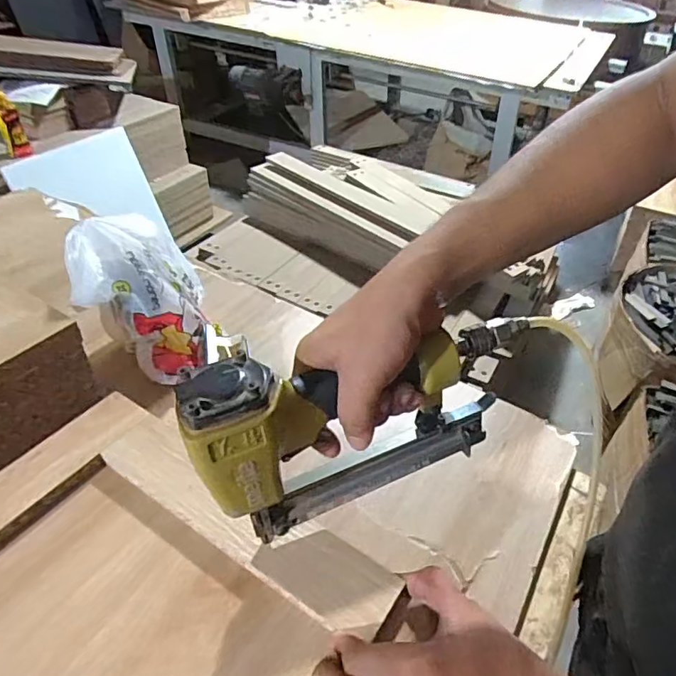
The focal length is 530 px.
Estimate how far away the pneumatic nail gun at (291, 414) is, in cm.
40.5
